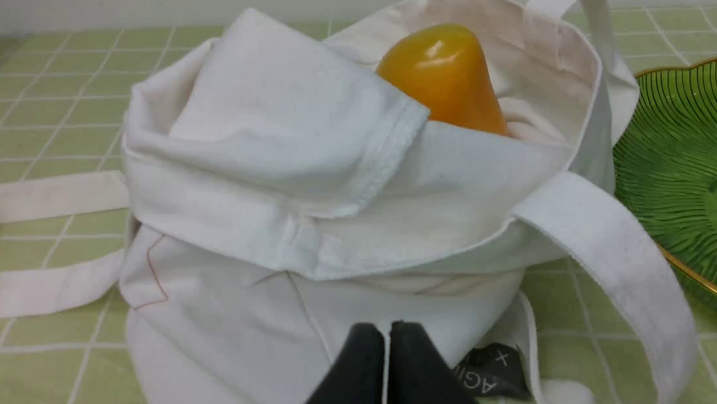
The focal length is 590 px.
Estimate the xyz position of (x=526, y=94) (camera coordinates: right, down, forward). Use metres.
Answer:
(0.087, -0.056, 0.309)

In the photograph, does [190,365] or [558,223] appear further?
[190,365]

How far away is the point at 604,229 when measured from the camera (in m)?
0.179

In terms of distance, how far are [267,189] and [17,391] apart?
162 millimetres

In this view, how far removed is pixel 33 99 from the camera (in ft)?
1.553

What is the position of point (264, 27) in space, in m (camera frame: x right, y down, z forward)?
(-0.032, -0.059, 0.205)

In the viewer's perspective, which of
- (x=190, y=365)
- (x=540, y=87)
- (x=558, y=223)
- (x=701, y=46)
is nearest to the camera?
(x=558, y=223)

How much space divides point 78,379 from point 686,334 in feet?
0.811

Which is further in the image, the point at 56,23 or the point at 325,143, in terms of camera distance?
the point at 56,23

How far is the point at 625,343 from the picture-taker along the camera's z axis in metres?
0.260

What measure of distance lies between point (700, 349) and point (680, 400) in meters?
0.031

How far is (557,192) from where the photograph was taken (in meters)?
0.190

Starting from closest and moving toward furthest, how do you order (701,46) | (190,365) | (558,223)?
(558,223) < (190,365) < (701,46)

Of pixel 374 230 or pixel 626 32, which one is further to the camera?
pixel 626 32

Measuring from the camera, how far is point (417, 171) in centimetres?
19.7

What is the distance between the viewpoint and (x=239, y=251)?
0.652ft

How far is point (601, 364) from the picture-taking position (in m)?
0.252

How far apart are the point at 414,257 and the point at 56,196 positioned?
0.852 feet

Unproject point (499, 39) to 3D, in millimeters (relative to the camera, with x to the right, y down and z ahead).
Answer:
(71, -82, 299)

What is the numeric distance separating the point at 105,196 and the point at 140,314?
160 millimetres

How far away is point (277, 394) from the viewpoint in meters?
0.216

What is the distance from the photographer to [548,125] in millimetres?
294

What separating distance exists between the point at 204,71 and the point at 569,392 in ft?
0.615
